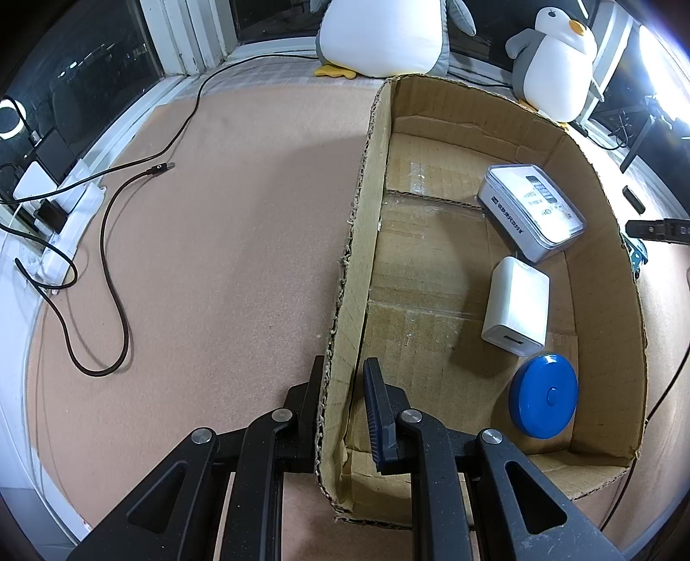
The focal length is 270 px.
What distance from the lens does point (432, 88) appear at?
0.157m

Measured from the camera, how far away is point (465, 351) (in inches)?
5.24

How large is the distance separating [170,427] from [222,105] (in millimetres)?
344

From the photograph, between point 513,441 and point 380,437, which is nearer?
point 380,437

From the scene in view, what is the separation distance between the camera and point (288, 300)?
0.497ft

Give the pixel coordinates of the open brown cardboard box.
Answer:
(621, 281)

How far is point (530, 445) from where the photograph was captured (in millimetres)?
110

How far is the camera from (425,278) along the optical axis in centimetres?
15.0

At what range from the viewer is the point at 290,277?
0.157 meters

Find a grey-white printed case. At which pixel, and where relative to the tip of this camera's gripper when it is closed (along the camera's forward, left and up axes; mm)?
(532, 212), offset (-1, -117, 86)

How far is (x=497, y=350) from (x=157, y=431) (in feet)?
0.704

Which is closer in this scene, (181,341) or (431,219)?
(181,341)

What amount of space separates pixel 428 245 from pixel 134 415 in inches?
8.94

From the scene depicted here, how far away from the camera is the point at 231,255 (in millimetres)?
163

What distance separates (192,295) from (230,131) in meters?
0.181

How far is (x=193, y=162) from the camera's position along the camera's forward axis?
7.93 inches

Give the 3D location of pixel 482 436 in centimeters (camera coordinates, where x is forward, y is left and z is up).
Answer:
(6.5, -4.2, -4.4)

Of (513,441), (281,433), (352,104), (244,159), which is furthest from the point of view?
(352,104)

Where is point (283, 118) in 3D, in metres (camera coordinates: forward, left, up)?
(0.221, 0.064, 0.179)
